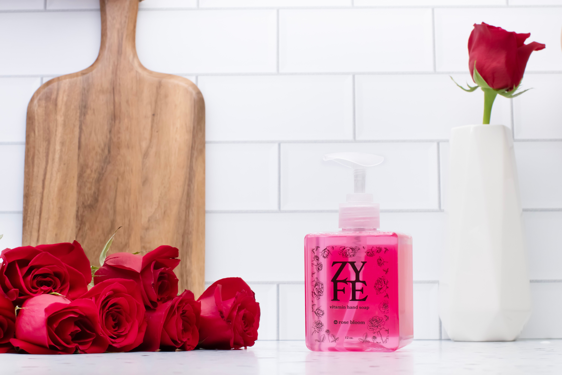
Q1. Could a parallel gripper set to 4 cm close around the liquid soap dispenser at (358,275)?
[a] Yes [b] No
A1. [b]

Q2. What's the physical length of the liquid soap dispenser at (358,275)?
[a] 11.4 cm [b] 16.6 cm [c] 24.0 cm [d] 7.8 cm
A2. [b]

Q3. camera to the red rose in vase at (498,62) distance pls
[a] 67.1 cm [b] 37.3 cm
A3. [a]

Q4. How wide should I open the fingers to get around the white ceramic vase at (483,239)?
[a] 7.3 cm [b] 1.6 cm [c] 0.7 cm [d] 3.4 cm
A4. [a]

